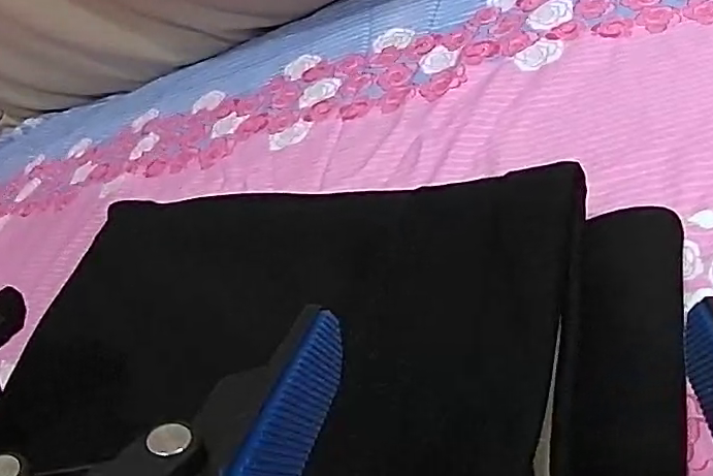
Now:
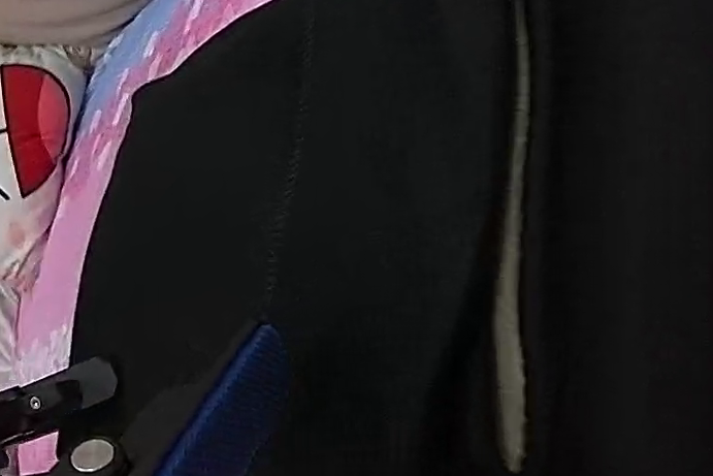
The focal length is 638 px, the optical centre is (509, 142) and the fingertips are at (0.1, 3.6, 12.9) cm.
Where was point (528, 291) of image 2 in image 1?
[560, 462]
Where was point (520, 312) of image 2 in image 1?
[551, 469]
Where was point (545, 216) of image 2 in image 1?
[571, 421]
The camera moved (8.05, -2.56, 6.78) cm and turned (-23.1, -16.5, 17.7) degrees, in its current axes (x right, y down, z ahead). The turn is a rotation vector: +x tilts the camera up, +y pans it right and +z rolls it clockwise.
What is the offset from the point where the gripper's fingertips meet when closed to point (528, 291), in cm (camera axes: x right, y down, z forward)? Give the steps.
In image 1: (560, 462)
Lens distortion: large, but it mostly cancels out here
Without the rotation = (560, 462) rotated by (23.1, 16.5, -17.7) degrees = (795, 140)
Shift in x = 795 - 528 = 267 px
Pixels from centre = 795 - 509 = 286 px
Depth = (focal length · move right - pixels from centre · move ahead) / shift = (638 · 8.05 - 286 · 6.78) / 267 = (5135.9 - 1939.08) / 267 = 3196.82 / 267 = 12.0 cm
Right of the camera = (x - centre x) · depth / focal length = (528 - 509) · 12.0 / 638 = 0.4 cm
Down from the camera = (y - centre y) · depth / focal length = (291 - 142) · 12.0 / 638 = 2.8 cm
From the fingertips = (right, down, depth) - fingertips = (0.4, 2.8, 12.0) - (0.1, 3.6, 12.9) = (0.3, -0.8, -0.9) cm
Between the fingers? yes
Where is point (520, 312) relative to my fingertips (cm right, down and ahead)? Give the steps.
In image 1: (551, 469)
Lens distortion: large, but it mostly cancels out here
Without the rotation = (551, 469) rotated by (23.1, 16.5, -17.7) degrees = (787, 148)
Shift in x = 787 - 520 = 267 px
Pixels from centre = 787 - 509 = 278 px
Depth = (focal length · move right - pixels from centre · move ahead) / shift = (638 · 8.05 - 278 · 6.78) / 267 = (5135.9 - 1884.84) / 267 = 3251.06 / 267 = 12.2 cm
Right of the camera = (x - centre x) · depth / focal length = (520 - 509) · 12.2 / 638 = 0.2 cm
Down from the camera = (y - centre y) · depth / focal length = (312 - 142) · 12.2 / 638 = 3.3 cm
From the fingertips = (right, down, depth) - fingertips = (0.2, 3.3, 12.2) - (0.1, 3.6, 12.9) = (0.1, -0.3, -0.7) cm
Between the fingers? yes
